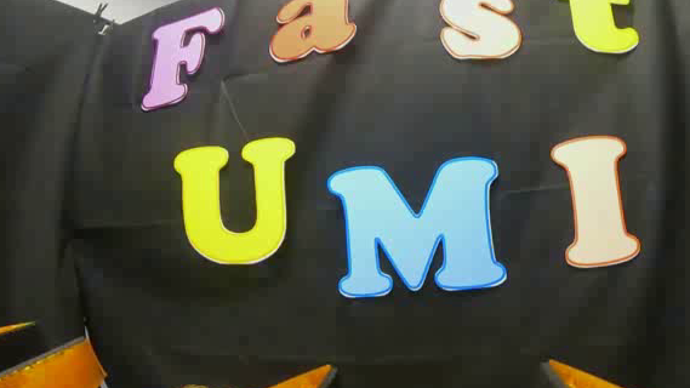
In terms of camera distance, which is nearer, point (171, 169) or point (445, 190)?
point (445, 190)

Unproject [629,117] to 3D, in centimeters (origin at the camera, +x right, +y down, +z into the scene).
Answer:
(61.0, -20.4, 67.2)

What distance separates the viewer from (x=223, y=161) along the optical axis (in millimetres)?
891

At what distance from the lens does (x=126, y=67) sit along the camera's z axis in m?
0.910

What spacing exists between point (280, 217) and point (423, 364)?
47.2 cm

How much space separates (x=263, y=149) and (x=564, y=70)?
712 millimetres

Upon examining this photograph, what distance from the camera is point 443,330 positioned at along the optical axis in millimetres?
738

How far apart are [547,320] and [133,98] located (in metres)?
1.169

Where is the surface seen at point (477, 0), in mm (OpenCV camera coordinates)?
(296, -551, 816)

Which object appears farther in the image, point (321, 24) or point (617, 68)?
point (321, 24)

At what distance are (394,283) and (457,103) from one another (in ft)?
1.475

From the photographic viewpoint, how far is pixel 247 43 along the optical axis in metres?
0.927

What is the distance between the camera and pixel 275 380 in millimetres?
822

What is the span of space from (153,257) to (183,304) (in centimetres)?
15.2

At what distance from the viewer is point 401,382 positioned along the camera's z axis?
0.749m

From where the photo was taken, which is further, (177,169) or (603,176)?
(177,169)

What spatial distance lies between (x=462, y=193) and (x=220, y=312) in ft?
2.090

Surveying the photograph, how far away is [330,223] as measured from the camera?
0.825 metres

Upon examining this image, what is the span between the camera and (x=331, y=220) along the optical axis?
825mm

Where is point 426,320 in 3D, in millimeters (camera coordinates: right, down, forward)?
(159, 296, 751)

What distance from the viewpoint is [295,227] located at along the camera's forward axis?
84.3 centimetres
